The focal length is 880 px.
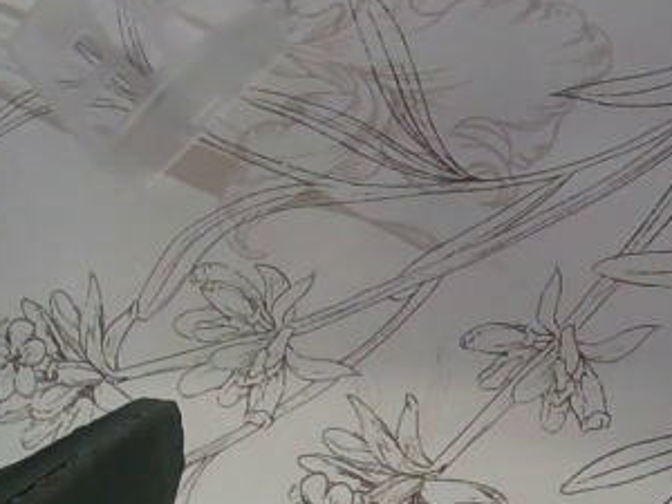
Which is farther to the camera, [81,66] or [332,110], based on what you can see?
[81,66]

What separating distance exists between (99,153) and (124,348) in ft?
0.182

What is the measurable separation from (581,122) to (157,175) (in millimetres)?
115

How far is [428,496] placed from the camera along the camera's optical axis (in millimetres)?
212

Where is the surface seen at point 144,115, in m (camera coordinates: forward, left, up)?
(0.254, 0.052, 0.037)

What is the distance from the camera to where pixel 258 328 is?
0.234 metres

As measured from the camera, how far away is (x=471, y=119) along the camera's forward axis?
8.79 inches

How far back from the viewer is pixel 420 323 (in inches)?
8.65

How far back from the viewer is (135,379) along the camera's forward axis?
244 millimetres

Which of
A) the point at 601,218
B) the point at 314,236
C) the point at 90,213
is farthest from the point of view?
the point at 90,213

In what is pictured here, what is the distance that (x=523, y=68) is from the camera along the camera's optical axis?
22.1 centimetres

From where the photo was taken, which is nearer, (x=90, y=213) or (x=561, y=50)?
(x=561, y=50)

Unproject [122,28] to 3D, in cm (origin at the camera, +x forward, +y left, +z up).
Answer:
(26.1, 5.9, 6.2)

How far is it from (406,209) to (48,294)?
10.6cm

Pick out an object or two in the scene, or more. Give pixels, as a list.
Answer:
- clear plastic cover [146, 36]

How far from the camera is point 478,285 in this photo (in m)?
0.216

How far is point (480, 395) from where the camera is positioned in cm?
21.2

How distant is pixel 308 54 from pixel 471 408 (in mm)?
103
